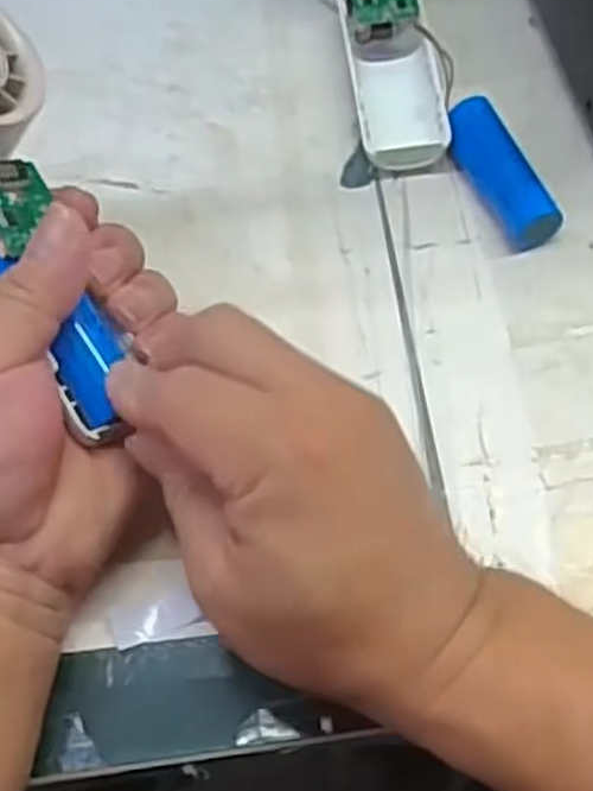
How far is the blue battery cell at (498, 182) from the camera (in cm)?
40.5
